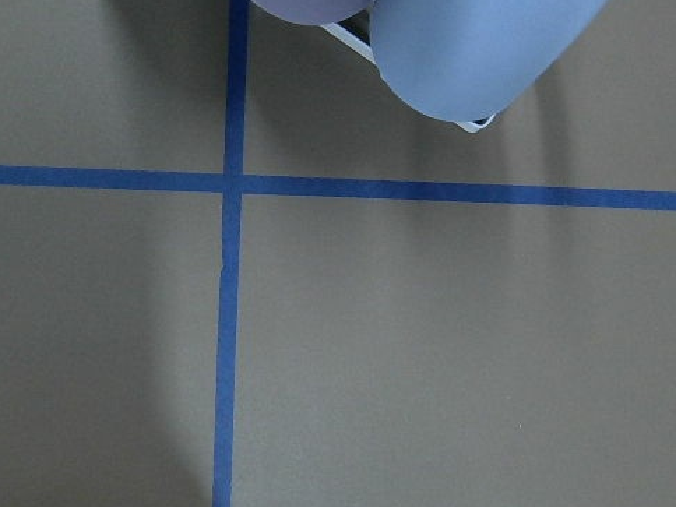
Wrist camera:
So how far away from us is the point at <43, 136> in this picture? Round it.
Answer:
~33 centimetres.
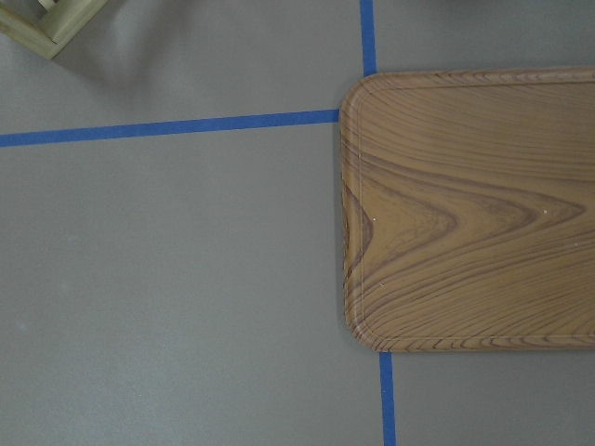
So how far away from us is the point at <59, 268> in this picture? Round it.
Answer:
~36 centimetres.
